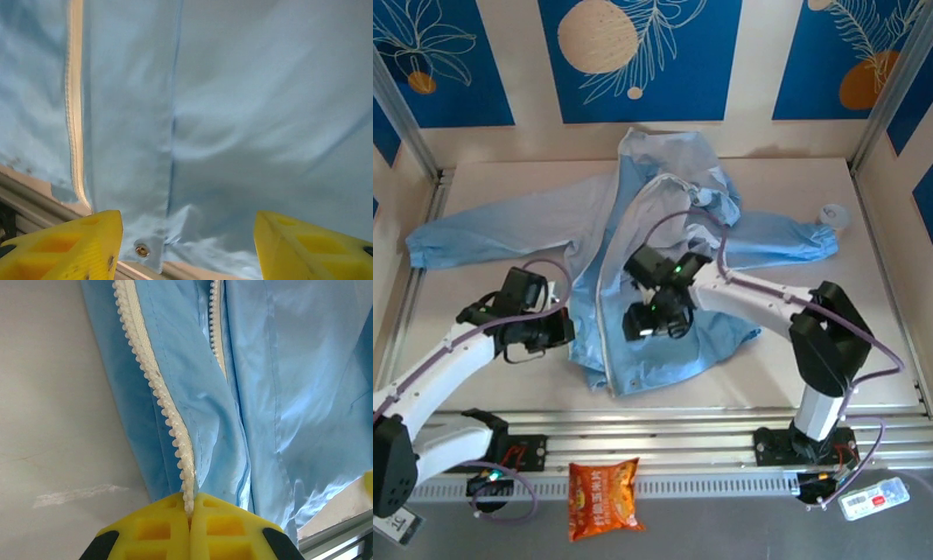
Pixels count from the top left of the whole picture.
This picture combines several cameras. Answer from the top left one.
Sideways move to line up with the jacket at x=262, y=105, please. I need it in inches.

1.5 to the right

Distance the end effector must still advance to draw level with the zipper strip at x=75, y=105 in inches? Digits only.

3.3

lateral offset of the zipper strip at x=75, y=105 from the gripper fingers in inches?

3.1 to the left

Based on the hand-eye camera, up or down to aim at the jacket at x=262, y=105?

up

